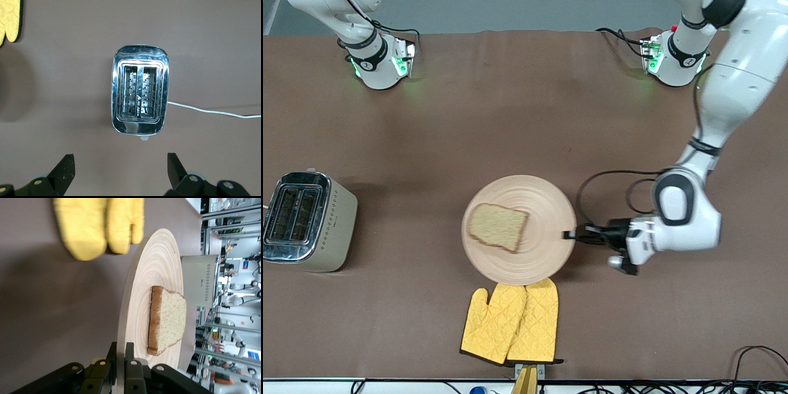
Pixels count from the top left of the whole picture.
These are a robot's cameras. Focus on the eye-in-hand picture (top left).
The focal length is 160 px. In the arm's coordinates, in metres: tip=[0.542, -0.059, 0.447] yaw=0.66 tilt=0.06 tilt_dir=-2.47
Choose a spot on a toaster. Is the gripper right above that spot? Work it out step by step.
Toaster: pixel (139, 99)
Going straight down, the gripper lands at: (133, 106)
Error right in the image ≈ 0.020 m
Error up in the image ≈ 0.025 m
Image right, in the arm's axes = (cos(yaw), sin(yaw)) = (cos(0.66), sin(0.66)) = (0.790, 0.613)
Image up, in the arm's axes = (-sin(yaw), cos(yaw)) = (-0.613, 0.790)
Move = error right × image right + error up × image up = 0.020 × (0.790, 0.613) + 0.025 × (-0.613, 0.790) = (0.000, 0.032) m
New position = tip + move = (0.542, -0.059) + (0.000, 0.032) = (0.542, -0.027) m
Distance to move = √(0.000² + 0.032²) = 0.032 m
Lined up (within 0.02 m)? 0.032 ≥ 0.02, so no
